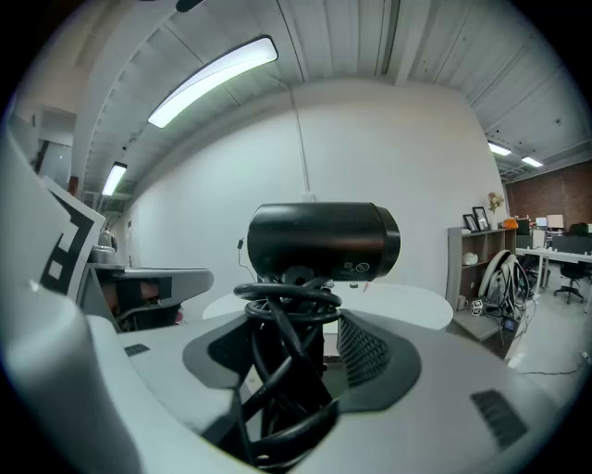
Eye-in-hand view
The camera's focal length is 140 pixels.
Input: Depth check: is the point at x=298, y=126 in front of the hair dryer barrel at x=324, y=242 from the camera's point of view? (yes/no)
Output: No
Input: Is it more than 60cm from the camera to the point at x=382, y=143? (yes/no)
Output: Yes
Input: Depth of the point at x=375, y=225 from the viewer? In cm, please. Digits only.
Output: 10.1
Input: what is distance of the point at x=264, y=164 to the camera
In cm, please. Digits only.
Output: 100.9
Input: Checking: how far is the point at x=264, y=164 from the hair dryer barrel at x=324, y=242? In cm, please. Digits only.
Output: 111.6
